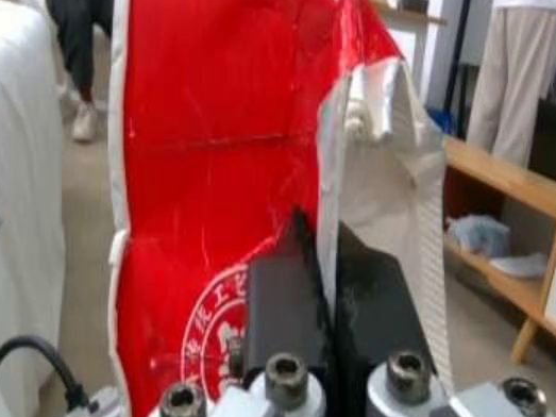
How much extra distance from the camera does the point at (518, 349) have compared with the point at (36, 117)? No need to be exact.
The point at (518, 349) is 0.4m farther back.
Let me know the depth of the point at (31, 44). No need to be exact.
The depth is 1.3m.
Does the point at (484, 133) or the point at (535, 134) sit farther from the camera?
Probably the point at (484, 133).
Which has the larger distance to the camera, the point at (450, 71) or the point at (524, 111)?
the point at (450, 71)
